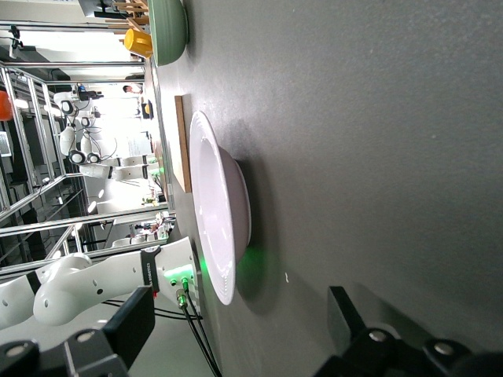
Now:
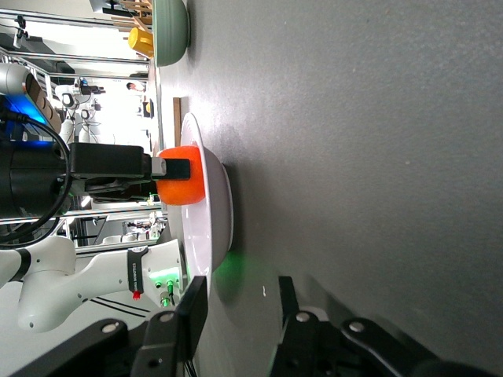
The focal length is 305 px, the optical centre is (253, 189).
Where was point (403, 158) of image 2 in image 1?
[429, 132]
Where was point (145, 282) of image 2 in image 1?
[160, 280]
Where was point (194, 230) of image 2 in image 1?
[210, 226]
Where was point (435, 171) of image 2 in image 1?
[463, 142]
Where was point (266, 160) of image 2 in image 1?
[281, 149]
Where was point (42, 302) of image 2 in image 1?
[62, 307]
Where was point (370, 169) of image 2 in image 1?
[394, 146]
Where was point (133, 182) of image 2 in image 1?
moved
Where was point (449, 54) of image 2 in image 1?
[473, 26]
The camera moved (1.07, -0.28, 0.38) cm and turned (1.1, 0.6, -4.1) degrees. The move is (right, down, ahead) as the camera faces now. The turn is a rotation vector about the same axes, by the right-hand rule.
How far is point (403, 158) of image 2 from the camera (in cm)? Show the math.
In image 1: (429, 132)
Lens distortion: small
Without the rotation = (429, 132) rotated by (-1.1, -0.6, 4.1) degrees = (428, 151)
Disparity in x = 428 - 403 = 25 px
Pixels from centre = 428 - 253 = 175 px
Depth = (focal length * move right - pixels from centre * move ahead) / disparity = (305 * 1.07 - 175 * 0.38) / 25 = (326.35 - 66.5) / 25 = 259.85 / 25 = 10.4 cm
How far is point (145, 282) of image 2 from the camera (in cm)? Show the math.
In image 1: (160, 280)
Lens distortion: small
Without the rotation = (160, 280) rotated by (-1.1, -0.6, 4.1) degrees = (149, 280)
Disparity in x = 149 - 145 = 4 px, too small to triangulate
Depth ~ 81.2 cm
